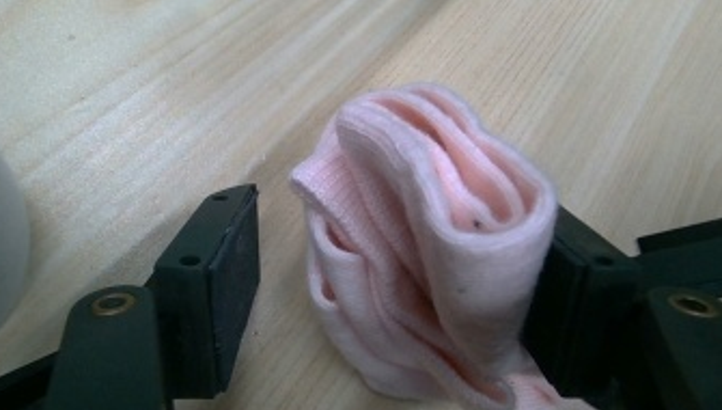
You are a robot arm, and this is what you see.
What's the depth of the spot at pixel (414, 352) in this frame? Use millimetres. Reply in plain English. -> Estimated at 91 millimeters.
What's the depth of the spot at pixel (641, 393) in this frame? Use millimetres. Reply in plain English. -> Estimated at 64 millimeters.
What's the depth of the spot at pixel (397, 372) in this frame? Use millimetres. Reply in plain English. -> Estimated at 99 millimeters.
